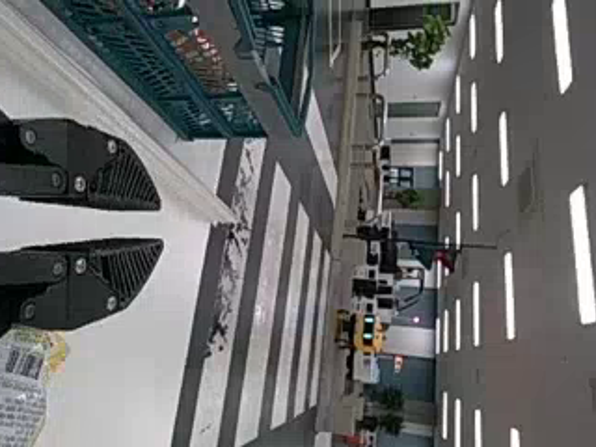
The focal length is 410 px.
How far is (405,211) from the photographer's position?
13.868 m

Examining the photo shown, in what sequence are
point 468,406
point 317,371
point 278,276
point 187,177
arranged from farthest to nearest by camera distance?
point 468,406, point 317,371, point 278,276, point 187,177

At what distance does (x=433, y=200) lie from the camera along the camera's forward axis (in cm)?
1301.2

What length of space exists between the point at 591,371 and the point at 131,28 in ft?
14.206

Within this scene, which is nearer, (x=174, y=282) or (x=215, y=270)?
(x=174, y=282)

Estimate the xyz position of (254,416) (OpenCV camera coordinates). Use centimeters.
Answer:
(-34.8, 152.5, 318.3)

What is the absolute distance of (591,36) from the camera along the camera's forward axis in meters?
3.887

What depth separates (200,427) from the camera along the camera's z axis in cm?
227.4

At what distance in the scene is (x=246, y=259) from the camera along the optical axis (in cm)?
287.2

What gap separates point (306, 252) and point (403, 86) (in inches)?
342.42

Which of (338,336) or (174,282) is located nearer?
(174,282)

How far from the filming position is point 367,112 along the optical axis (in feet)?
27.333

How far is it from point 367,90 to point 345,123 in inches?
71.89

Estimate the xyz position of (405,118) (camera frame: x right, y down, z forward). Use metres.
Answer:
(3.346, -3.304, 12.734)

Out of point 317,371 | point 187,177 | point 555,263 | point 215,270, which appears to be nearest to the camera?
point 187,177

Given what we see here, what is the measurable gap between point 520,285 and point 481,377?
2663 millimetres

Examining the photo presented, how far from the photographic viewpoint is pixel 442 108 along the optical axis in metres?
12.471

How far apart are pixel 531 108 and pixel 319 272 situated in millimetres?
3603

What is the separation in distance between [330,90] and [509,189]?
3176 mm

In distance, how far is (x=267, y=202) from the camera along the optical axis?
3.251 m

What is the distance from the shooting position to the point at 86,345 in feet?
1.242

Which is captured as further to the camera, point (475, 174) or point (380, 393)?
point (380, 393)

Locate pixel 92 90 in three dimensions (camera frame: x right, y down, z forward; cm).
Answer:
(-16.7, -10.8, 32.1)
